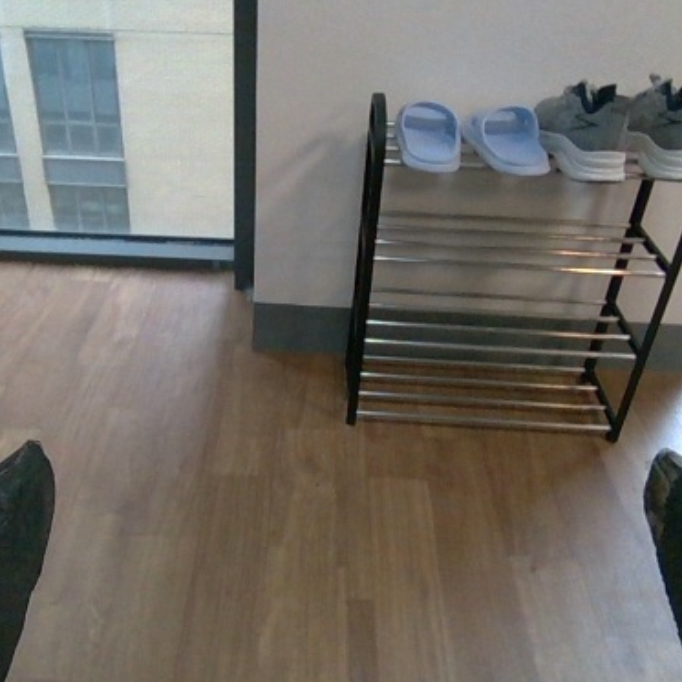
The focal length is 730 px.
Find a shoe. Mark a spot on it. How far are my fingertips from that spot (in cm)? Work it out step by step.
Where the fingertips would meet: at (341, 468), depth: about 10.2 cm
Shoe: at (670, 130), depth: about 100.5 cm
Forward = object depth - fingertip depth = 100.5 - 10.2 = 90.3 cm
Right of the fingertips: about 53.6 cm
Down from the fingertips: about -27.7 cm
Straight-line distance = sqrt(forward^2 + right^2 + down^2) = sqrt(90.3^2 + 53.6^2 + (-27.7)^2) = 108.6 cm
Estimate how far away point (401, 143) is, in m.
1.122
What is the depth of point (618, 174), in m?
1.040
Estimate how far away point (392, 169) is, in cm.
128.5
